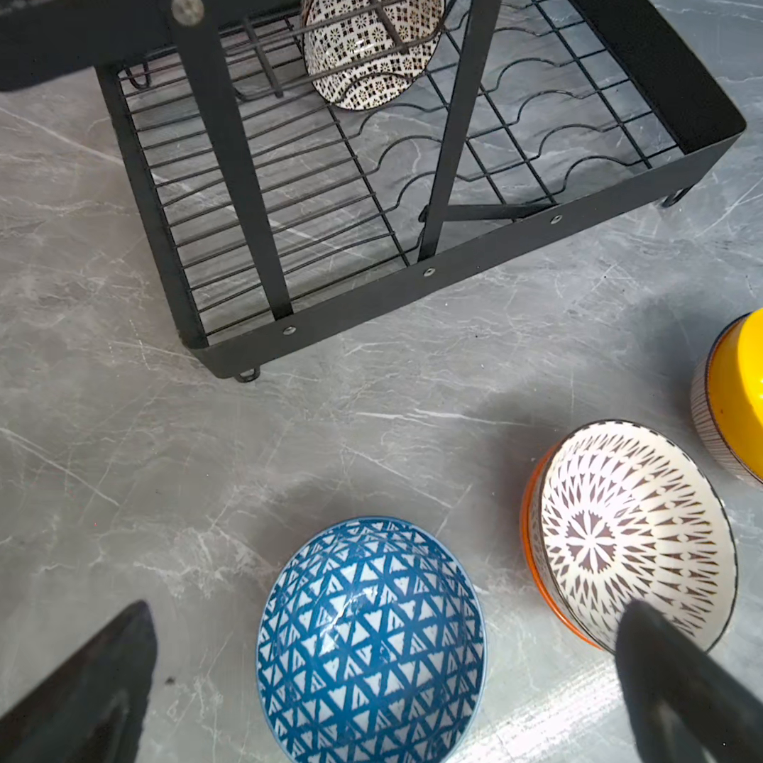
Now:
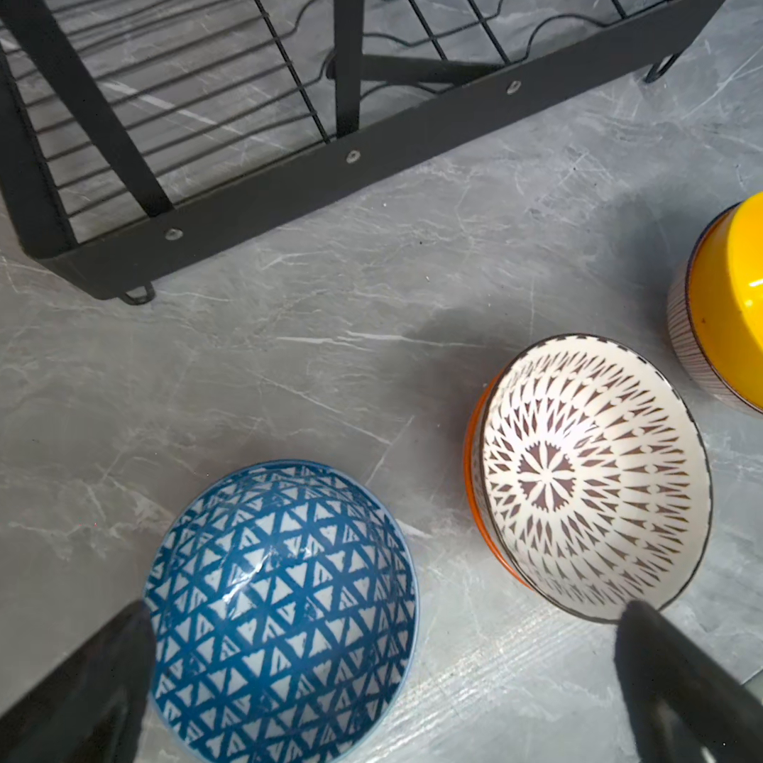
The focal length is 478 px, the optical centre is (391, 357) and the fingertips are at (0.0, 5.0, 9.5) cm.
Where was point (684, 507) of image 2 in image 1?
[713, 572]
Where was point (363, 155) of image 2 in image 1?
[436, 271]
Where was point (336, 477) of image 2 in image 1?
[416, 532]
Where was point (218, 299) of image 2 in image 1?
[309, 379]
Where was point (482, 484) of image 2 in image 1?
[541, 543]
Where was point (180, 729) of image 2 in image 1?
[287, 745]
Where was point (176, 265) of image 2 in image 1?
[282, 353]
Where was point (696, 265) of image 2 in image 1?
[713, 364]
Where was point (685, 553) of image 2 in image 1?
[716, 612]
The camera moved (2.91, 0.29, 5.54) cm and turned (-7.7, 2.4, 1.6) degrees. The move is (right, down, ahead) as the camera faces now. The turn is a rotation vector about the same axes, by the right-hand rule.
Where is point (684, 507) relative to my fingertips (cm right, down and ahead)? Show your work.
In image 1: (713, 572)
Lens distortion: small, but non-square pixels can throw off triangulation
Depth by eye ≈ 22.2 cm
Right of the camera ≈ 13.7 cm
Down from the camera ≈ 6.5 cm
From the fingertips = (right, down, depth) − fingertips = (13.7, 6.5, 22.2) − (0.0, 5.0, 9.5) = (13.7, 1.5, 12.7) cm
If I closed now, would that point be between the fingertips? no
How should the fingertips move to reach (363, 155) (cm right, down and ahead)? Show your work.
In image 1: (436, 271)
Lens distortion: small
With the camera's turn undone = (436, 271) rotated by (7.7, -2.4, -1.6) degrees = (414, 202)
Shift in x = 414 − 363 = 51 px
Pixels from centre = 414 − 391 = 23 px
Depth = (focal length × move right − pixels from centre × move ahead) ÷ shift = (478 × 2.91 − 23 × 5.54) ÷ 51 = (1390.98 − 127.42) ÷ 51 = 1263.56 ÷ 51 = 24.8 cm
Right of the camera ≈ -1.4 cm
Down from the camera ≈ -9.8 cm
From the fingertips = (right, down, depth) − fingertips = (-1.4, -9.8, 24.8) − (0.0, 5.0, 9.5) = (-1.4, -14.8, 15.3) cm
If I closed now, would that point be between the fingertips? no
